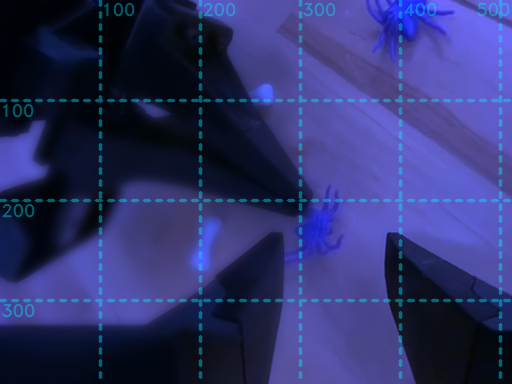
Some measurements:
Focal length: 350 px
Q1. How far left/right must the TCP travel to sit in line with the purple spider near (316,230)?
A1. left 0.8 cm

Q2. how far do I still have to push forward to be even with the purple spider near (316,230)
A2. 2.8 cm

